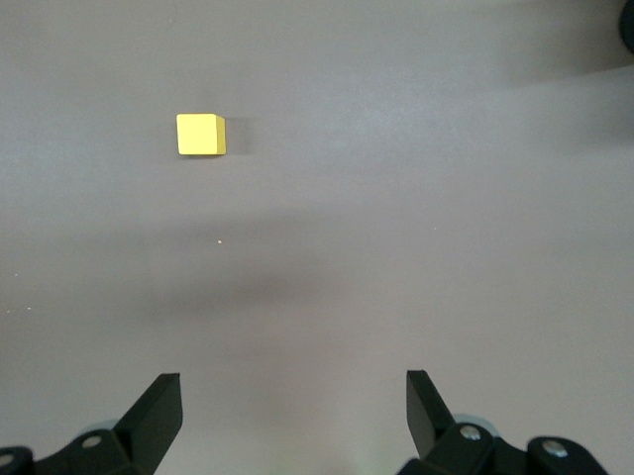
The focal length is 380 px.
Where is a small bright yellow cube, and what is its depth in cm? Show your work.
Position in the image: (199, 131)
Opposite edges: (177, 134), (224, 134)
Span in the image = 224 - 177 = 47 px
Physical span ≈ 5.7 cm
Depth = focal length · physical span / span in the image = 380 · 5.7 / 47 = 46.1 cm
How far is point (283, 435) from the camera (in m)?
0.619
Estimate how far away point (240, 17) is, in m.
0.498
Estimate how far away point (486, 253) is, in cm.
55.7
